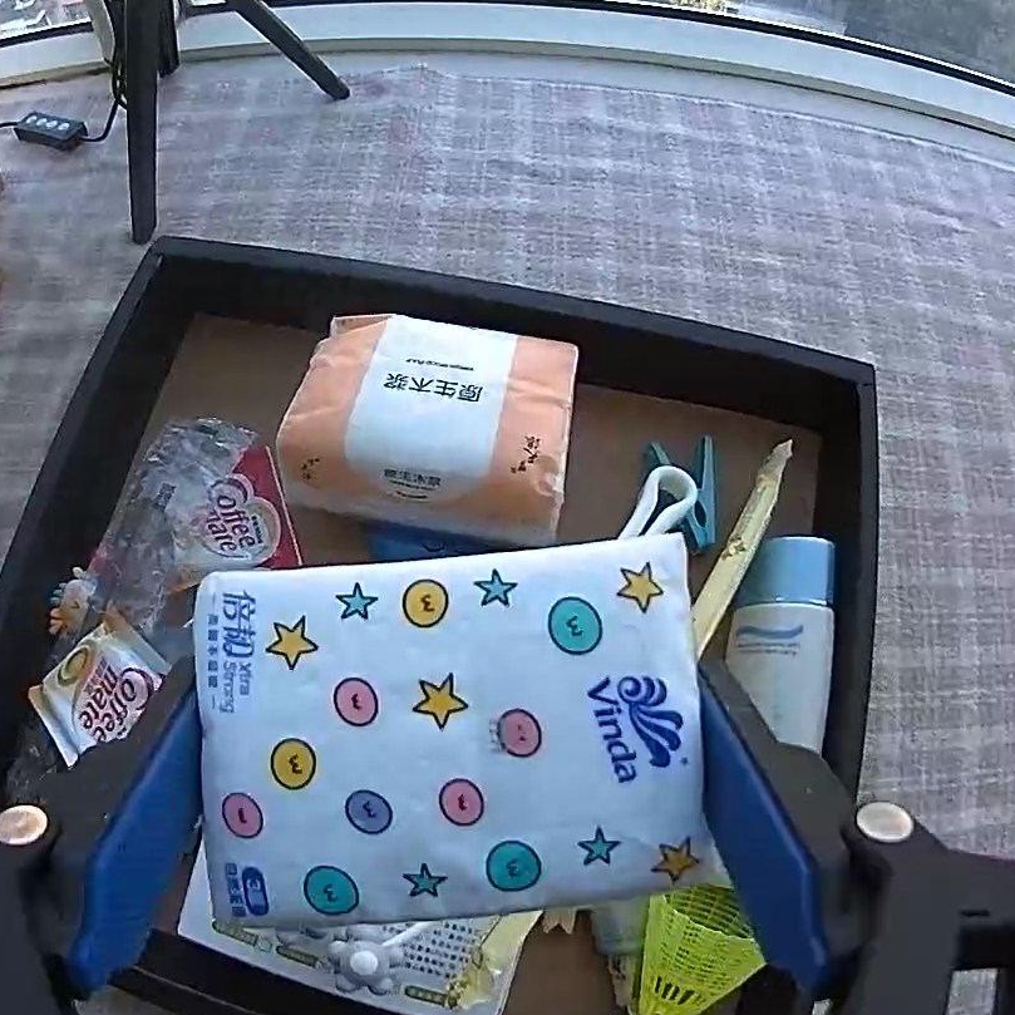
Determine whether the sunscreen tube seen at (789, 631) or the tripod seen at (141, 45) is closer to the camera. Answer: The sunscreen tube.
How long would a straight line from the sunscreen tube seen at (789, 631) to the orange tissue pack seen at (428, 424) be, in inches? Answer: Roughly 6.3in.
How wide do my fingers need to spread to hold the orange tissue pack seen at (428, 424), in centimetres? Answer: Roughly 10.8cm.
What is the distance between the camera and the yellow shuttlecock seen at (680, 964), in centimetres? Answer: Roughly 21.9cm.
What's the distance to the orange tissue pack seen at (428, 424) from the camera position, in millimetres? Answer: Roughly 287mm.
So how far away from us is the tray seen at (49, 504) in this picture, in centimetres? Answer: Roughly 29.9cm.
